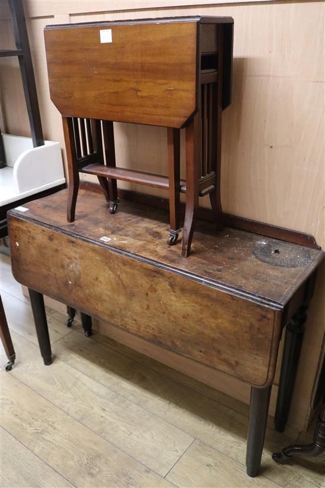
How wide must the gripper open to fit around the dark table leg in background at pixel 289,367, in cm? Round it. 6 centimeters.
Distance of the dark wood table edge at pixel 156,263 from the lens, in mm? 2343 millimeters.
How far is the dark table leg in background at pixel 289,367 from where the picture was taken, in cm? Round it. 257 centimeters.
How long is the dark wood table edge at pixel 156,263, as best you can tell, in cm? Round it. 98 centimeters.
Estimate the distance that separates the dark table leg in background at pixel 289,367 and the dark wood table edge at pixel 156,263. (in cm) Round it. 69 centimeters.
